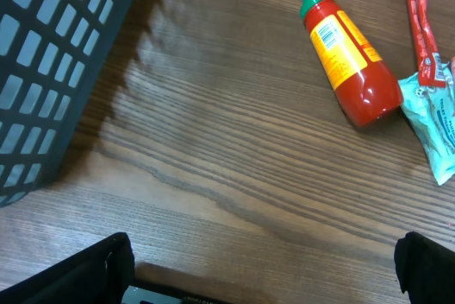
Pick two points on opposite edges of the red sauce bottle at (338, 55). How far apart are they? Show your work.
Real size: about 5.2 cm
Opposite edges: (322, 64), (368, 42)
Size in pixels = sqrt((368 - 322)^2 + (64 - 42)^2) = 51 px
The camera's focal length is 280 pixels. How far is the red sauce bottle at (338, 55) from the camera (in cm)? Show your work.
Distance = focal length * real size / size in pixels = 280 * 5.2 / 51 = 28.5 cm
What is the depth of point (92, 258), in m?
0.075
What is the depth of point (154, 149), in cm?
33.0
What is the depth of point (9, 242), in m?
0.319
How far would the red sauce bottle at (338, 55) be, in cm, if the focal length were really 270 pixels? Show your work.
Distance = focal length * real size / size in pixels = 270 * 5.2 / 51 = 27.5 cm
